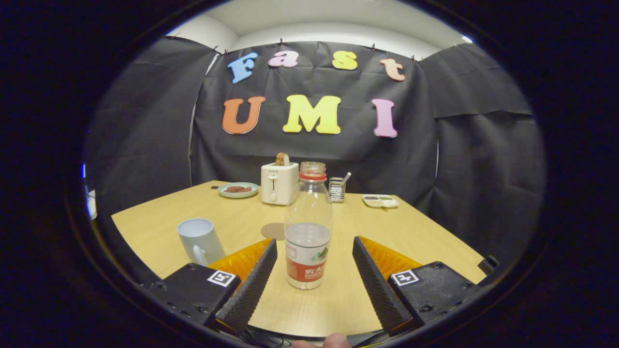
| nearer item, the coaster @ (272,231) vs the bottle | bottle |
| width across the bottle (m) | 0.055 |
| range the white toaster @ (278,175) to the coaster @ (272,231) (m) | 0.255 |
